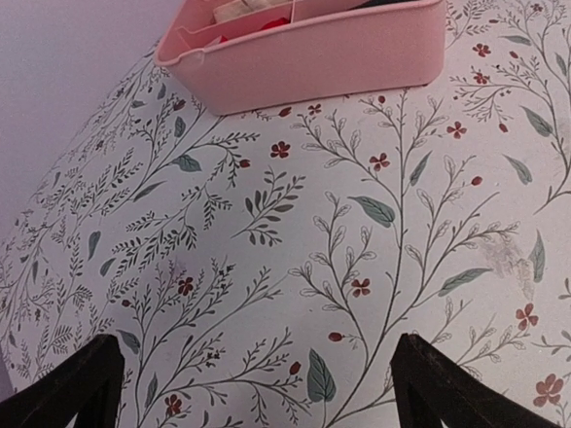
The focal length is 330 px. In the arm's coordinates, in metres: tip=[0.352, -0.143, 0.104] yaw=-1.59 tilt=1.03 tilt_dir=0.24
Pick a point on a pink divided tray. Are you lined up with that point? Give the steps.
Pink divided tray: at (334, 51)
Going straight down, the gripper lands at: (328, 359)
Error right in the picture ≈ 0.037 m
Error up in the picture ≈ 0.184 m
Picture right, in the arm's axes = (cos(yaw), sin(yaw)) = (cos(-1.59), sin(-1.59)) = (-0.019, -1.000)
Picture up, in the arm's axes = (-sin(yaw), cos(yaw)) = (1.000, -0.019)
Move = error right · picture right + error up · picture up = 0.037 · (-0.019, -1.000) + 0.184 · (1.000, -0.019) = (0.183, -0.040) m
Goal = tip + move = (0.352, -0.143) + (0.183, -0.040) = (0.535, -0.183) m
Distance to move = √(0.183² + (-0.040)²) = 0.187 m
Lined up (within 0.02 m)? 0.187 ≥ 0.02, so no
